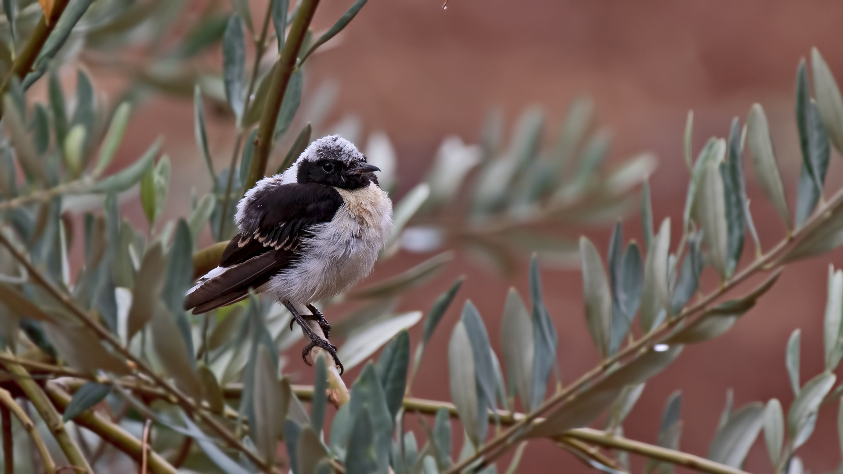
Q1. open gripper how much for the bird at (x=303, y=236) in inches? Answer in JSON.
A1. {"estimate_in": 3.1}

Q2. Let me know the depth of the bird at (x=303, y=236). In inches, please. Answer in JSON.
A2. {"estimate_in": 27.4}

